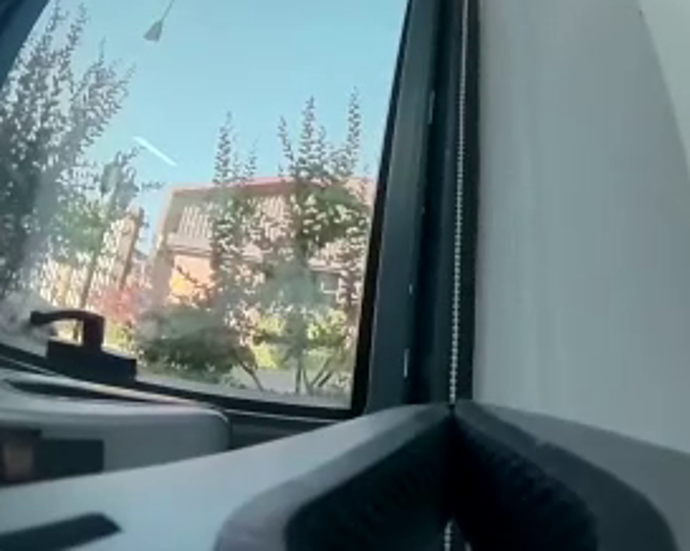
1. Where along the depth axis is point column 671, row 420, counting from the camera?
around 3.9 inches
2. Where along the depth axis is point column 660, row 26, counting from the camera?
around 4.3 inches
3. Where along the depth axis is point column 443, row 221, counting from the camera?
around 13.1 inches
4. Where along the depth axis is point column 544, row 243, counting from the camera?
around 8.1 inches
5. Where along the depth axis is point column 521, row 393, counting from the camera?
around 8.7 inches
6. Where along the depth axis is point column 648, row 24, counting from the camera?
around 4.4 inches
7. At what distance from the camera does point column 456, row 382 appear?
around 11.8 inches
